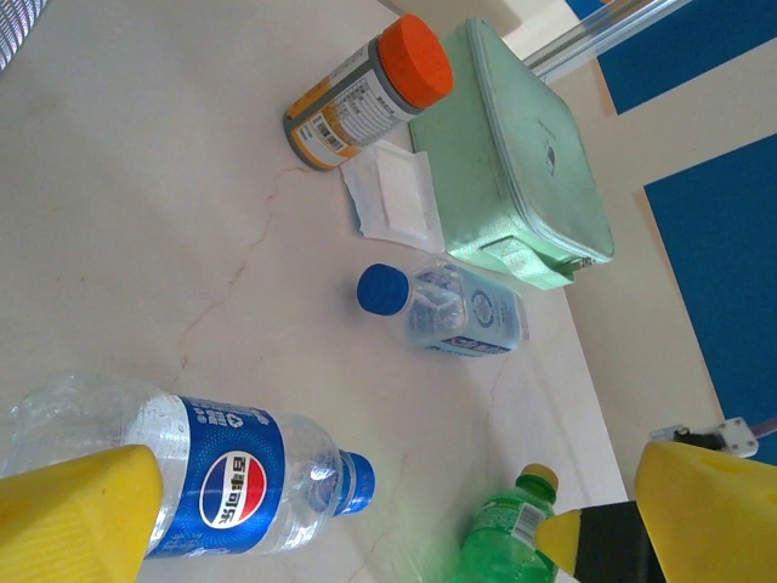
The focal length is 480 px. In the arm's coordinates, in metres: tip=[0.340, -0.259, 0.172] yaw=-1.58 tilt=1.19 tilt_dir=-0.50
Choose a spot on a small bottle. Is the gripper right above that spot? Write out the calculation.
Small bottle: pixel (449, 310)
Spot straight below the gripper: (94, 513)
Offset right in the image: about 0.167 m
Offset up in the image: about 0.132 m
Image right, in the arm's axes = (cos(yaw), sin(yaw)) = (cos(-1.58), sin(-1.58)) = (-0.009, -1.000)
Image up, in the arm's axes = (-sin(yaw), cos(yaw)) = (1.000, -0.009)
Move = offset right * image right + offset up * image up = 0.167 * (-0.009, -1.000) + 0.132 * (1.000, -0.009) = (0.130, -0.168) m
New position = tip + move = (0.340, -0.259) + (0.130, -0.168) = (0.470, -0.427) m
Length of the move = sqrt(0.130^2 + (-0.168)^2) = 0.212 m
Lined up (within 0.02 m)? 0.212 >= 0.02, so no
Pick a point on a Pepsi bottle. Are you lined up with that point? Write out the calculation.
Pepsi bottle: pixel (231, 474)
Spot straight below the gripper: (94, 513)
Offset right in the image: about 0.022 m
Offset up in the image: about 0.011 m
Image right, in the arm's axes = (cos(yaw), sin(yaw)) = (cos(-1.58), sin(-1.58)) = (-0.009, -1.000)
Image up, in the arm's axes = (-sin(yaw), cos(yaw)) = (1.000, -0.009)
Move = offset right * image right + offset up * image up = 0.022 * (-0.009, -1.000) + 0.011 * (1.000, -0.009) = (0.011, -0.022) m
New position = tip + move = (0.340, -0.259) + (0.011, -0.022) = (0.351, -0.281) m
Length of the move = sqrt(0.011^2 + (-0.022)^2) = 0.025 m
Lined up (within 0.02 m)? 0.025 >= 0.02, so no
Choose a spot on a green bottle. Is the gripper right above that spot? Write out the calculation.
Green bottle: pixel (504, 541)
Spot straight below the gripper: (94, 513)
Offset right in the image: about 0.241 m
Offset up in the image: about -0.006 m
Image right, in the arm's axes = (cos(yaw), sin(yaw)) = (cos(-1.58), sin(-1.58)) = (-0.009, -1.000)
Image up, in the arm's axes = (-sin(yaw), cos(yaw)) = (1.000, -0.009)
Move = offset right * image right + offset up * image up = 0.241 * (-0.009, -1.000) + (-0.006) * (1.000, -0.009) = (-0.008, -0.241) m
New position = tip + move = (0.340, -0.259) + (-0.008, -0.241) = (0.332, -0.500) m
Length of the move = sqrt((-0.008)^2 + (-0.241)^2) = 0.241 m
Lined up (within 0.02 m)? 0.241 >= 0.02, so no
